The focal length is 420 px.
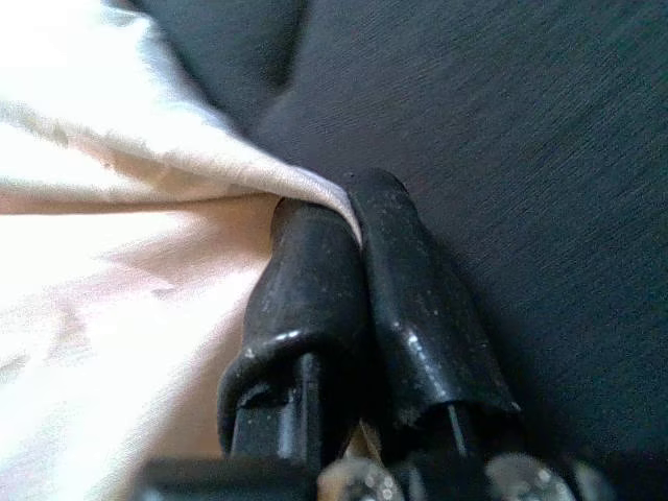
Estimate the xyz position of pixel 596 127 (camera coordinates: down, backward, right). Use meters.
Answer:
(-0.031, -0.106, 0.068)

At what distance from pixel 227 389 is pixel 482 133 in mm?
102

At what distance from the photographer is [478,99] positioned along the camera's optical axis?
4.89 inches

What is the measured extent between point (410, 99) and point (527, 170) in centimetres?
4.6

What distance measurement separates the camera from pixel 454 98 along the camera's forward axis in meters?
0.129

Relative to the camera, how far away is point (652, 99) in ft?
0.323

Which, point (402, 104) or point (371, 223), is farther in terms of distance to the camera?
point (402, 104)

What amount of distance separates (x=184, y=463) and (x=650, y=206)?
112 mm

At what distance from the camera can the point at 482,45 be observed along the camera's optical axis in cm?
12.3

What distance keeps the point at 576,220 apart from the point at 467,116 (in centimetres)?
4.4

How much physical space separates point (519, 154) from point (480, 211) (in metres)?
0.019

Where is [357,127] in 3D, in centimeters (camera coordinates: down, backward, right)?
(-4.4, -15.2, 1.0)

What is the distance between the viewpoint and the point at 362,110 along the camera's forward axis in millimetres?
152

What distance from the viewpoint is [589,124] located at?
107 mm

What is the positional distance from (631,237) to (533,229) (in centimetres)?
2.2

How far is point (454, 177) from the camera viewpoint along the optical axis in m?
0.128

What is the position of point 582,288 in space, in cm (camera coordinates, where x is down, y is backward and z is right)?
(1.0, -10.7, 6.5)

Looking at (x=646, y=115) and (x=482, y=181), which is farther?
(x=482, y=181)

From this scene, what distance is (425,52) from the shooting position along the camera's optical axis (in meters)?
0.135

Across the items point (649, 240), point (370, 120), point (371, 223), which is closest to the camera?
point (371, 223)

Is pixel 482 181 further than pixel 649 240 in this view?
Yes

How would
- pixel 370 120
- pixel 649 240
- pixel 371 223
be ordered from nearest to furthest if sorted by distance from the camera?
pixel 371 223
pixel 649 240
pixel 370 120

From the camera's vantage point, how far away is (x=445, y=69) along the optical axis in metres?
0.131
